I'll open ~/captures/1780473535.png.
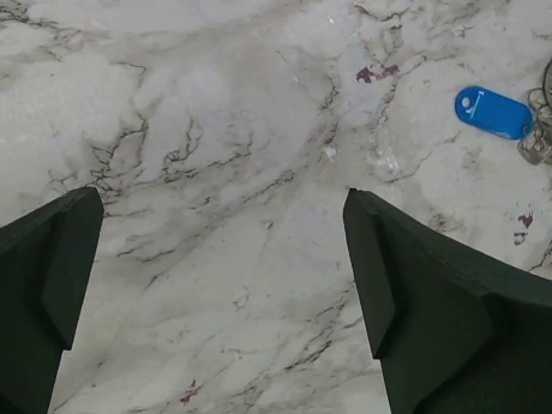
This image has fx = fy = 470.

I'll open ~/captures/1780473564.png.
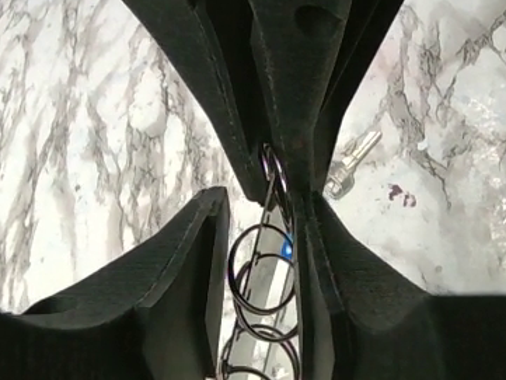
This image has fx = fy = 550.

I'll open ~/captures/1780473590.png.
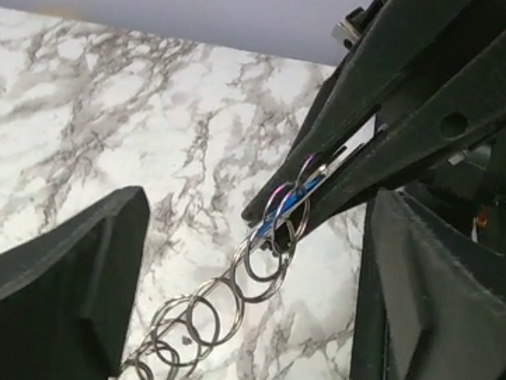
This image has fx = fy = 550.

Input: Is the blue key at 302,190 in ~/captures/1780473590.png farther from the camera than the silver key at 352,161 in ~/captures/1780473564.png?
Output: no
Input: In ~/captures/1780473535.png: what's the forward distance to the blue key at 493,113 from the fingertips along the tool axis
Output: 10.4 cm
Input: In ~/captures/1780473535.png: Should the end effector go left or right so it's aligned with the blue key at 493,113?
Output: right
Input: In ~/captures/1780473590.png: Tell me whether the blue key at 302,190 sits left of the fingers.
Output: no
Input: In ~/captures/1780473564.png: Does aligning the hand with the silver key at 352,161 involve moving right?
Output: yes
